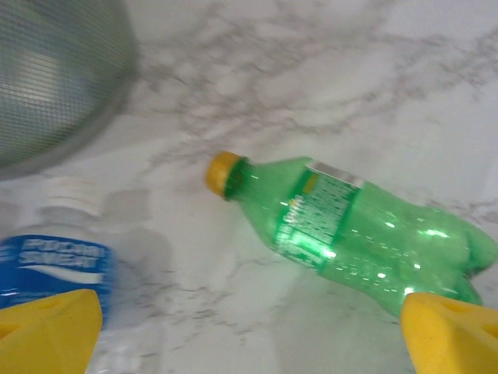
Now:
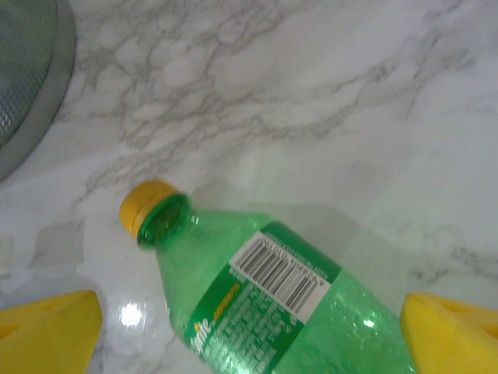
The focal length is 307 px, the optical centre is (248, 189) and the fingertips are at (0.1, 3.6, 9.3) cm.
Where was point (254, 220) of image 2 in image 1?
[304, 161]
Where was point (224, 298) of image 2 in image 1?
[306, 183]
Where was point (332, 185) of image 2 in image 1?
[346, 161]
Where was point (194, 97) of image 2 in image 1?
[241, 103]
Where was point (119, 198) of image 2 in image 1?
[182, 171]
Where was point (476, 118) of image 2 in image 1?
[431, 125]
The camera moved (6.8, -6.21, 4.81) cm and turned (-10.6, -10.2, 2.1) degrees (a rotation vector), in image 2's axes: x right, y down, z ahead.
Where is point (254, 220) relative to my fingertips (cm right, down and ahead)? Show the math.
Same point in image 1: (304, 161)
Lens distortion: small
Without the rotation = (304, 161) rotated by (10.6, 10.2, -2.1) degrees = (364, 96)
Shift in y = 96 − 220 = -124 px
Pixels from centre = 96 − 189 = -93 px
Depth = (focal length × move down − pixels from centre × move ahead) / shift = (307 × (-6.21) − (-93) × 4.81) / (-124) = (-1906.47 − (-447.33)) / (-124) = -1459.14 / (-124) = 11.8 cm
Right of the camera = (x − centre x) × depth / focal length = (254 − 248) × 11.8 / 307 = 0.2 cm
Down from the camera = (y − centre y) × depth / focal length = (220 − 189) × 11.8 / 307 = 1.2 cm
From the fingertips = (right, down, depth) − fingertips = (0.2, 1.2, 11.8) − (0.1, 3.6, 9.3) = (0.1, -2.4, 2.5) cm
Between the fingers? no
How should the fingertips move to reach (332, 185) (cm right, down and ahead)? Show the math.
Same point in image 1: (346, 161)
Lens distortion: small
Without the rotation = (346, 161) rotated by (10.6, 10.2, -2.1) degrees = (414, 92)
Shift in y = 92 − 185 = -93 px
Pixels from centre = 92 − 189 = -97 px
Depth = (focal length × move down − pixels from centre × move ahead) / shift = (307 × (-6.21) − (-97) × 4.81) / (-93) = (-1906.47 − (-466.57)) / (-93) = -1439.9 / (-93) = 15.5 cm
Right of the camera = (x − centre x) × depth / focal length = (332 − 248) × 15.5 / 307 = 4.2 cm
Down from the camera = (y − centre y) × depth / focal length = (185 − 189) × 15.5 / 307 = -0.2 cm
From the fingertips = (right, down, depth) − fingertips = (4.2, -0.2, 15.5) − (0.1, 3.6, 9.3) = (4.1, -3.8, 6.2) cm
Between the fingers? no
